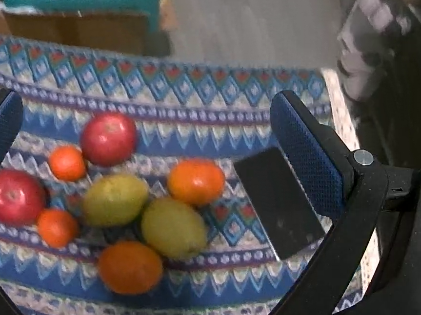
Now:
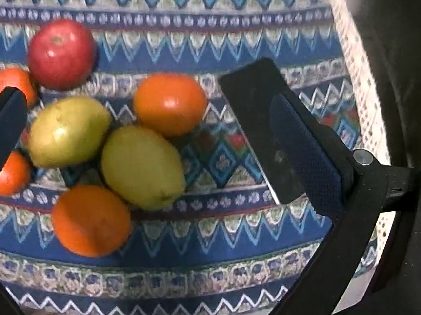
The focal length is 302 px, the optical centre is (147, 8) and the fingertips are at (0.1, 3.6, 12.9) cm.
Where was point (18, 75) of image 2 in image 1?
[72, 154]
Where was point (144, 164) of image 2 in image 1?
[177, 223]
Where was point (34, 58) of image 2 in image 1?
[89, 141]
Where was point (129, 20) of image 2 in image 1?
[163, 113]
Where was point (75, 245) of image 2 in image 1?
[118, 285]
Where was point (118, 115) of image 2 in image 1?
[152, 189]
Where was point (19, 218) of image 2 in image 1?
[64, 266]
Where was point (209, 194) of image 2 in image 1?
[222, 251]
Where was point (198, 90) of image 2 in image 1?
[219, 172]
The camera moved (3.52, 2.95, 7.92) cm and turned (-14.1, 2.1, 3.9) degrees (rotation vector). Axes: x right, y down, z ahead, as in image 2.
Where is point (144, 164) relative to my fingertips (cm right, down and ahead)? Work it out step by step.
In image 1: (177, 223)
Lens distortion: too large to triangulate
Estimated depth ≈ 21.0 cm
Right of the camera ≈ -0.2 cm
Down from the camera ≈ 12.0 cm
Offset = (right, down, depth) − fingertips = (-0.2, 12.0, 21.0) − (0.1, 3.6, 12.9) = (-0.3, 8.4, 8.1) cm
Between the fingers? no
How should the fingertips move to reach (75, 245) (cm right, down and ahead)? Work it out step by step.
In image 1: (118, 285)
Lens distortion: too large to triangulate
Estimated depth ≈ 16.8 cm
Right of the camera ≈ -5.3 cm
Down from the camera ≈ 17.6 cm
Offset = (right, down, depth) − fingertips = (-5.3, 17.6, 16.8) − (0.1, 3.6, 12.9) = (-5.4, 14.0, 3.9) cm
Between the fingers? no
